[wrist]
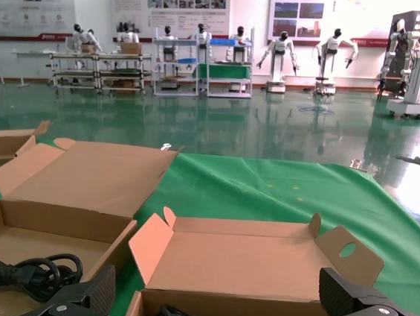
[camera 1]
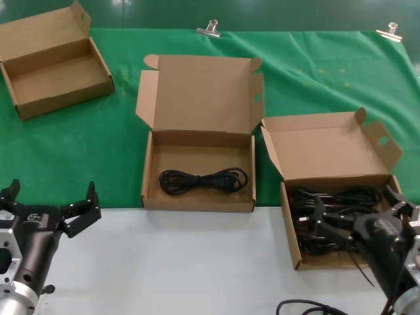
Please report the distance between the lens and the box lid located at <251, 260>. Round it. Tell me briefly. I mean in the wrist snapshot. Around 41 centimeters.
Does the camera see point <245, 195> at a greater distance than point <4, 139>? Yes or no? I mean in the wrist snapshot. no
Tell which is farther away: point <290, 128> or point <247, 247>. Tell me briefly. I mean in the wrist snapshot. Farther: point <290, 128>
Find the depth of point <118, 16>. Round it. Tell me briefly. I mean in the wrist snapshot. About 605 centimeters from the camera.
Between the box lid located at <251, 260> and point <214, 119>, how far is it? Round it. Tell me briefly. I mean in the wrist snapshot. 403 centimeters or so.
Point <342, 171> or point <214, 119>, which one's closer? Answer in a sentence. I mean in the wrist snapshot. Point <342, 171> is in front.
